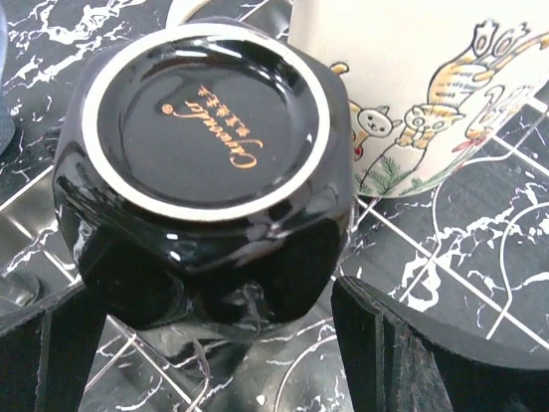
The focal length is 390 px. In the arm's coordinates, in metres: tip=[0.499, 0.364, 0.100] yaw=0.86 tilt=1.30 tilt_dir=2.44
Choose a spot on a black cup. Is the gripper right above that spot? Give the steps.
Black cup: pixel (206, 145)
Spot straight below the gripper: (220, 282)
Offset right in the image ≈ 0.000 m
Offset up in the image ≈ 0.006 m
Image right, in the arm's axes = (cos(yaw), sin(yaw)) = (cos(0.86), sin(0.86)) = (0.652, 0.758)
Image up, in the arm's axes = (-sin(yaw), cos(yaw)) = (-0.758, 0.652)
Move = offset right · image right + offset up · image up = 0.000 · (0.652, 0.758) + 0.006 · (-0.758, 0.652) = (-0.005, 0.004) m
Target = tip + move = (0.499, 0.364) + (-0.005, 0.004) = (0.494, 0.368) m
Length of the move = √((-0.005)² + 0.004²) = 0.006 m
Lined up (within 0.02 m)? 0.006 < 0.02, so yes
